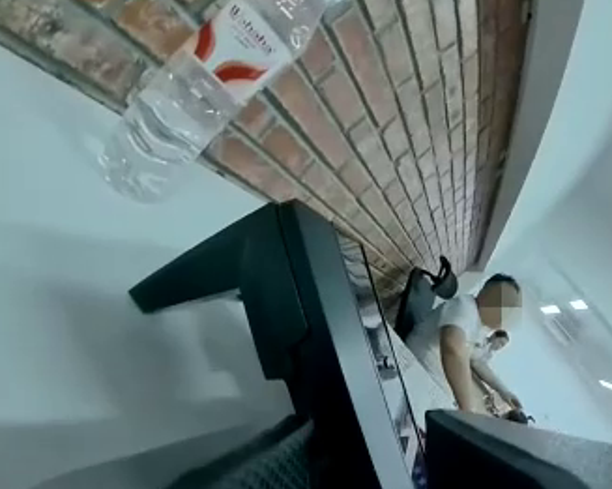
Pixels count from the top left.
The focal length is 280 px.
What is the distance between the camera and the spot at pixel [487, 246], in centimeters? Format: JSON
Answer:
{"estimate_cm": 188.7}
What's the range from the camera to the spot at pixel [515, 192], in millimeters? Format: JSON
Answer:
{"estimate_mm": 1001}
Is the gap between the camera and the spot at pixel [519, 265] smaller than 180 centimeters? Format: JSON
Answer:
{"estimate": false}
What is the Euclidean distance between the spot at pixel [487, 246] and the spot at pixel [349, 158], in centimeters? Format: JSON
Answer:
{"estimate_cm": 186.7}
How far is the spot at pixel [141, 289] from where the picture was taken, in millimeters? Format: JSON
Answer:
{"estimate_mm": 139}
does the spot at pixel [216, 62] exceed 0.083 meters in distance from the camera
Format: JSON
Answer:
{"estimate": true}
